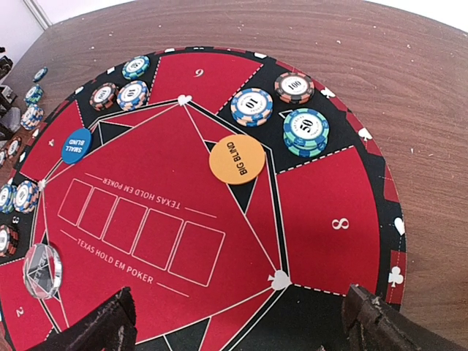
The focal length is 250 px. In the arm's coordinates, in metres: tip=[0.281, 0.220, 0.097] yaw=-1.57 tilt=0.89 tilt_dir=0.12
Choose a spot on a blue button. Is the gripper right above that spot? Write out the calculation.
Blue button: pixel (77, 145)
Where the gripper would land: (257, 298)
Gap right in the picture ≈ -0.205 m
Gap up in the picture ≈ 0.151 m
Picture right, in the arm's axes = (cos(yaw), sin(yaw)) = (cos(-1.57), sin(-1.57)) = (0.001, -1.000)
Picture up, in the arm's axes = (-sin(yaw), cos(yaw)) = (1.000, 0.001)
Move = gap right · picture right + gap up · picture up = -0.205 · (0.001, -1.000) + 0.151 · (1.000, 0.001) = (0.151, 0.205) m
Goal = tip + move = (0.281, 0.220) + (0.151, 0.205) = (0.432, 0.425) m
Distance to move = √(0.151² + 0.205²) = 0.255 m
Lined up (within 0.02 m)? 0.255 ≥ 0.02, so no
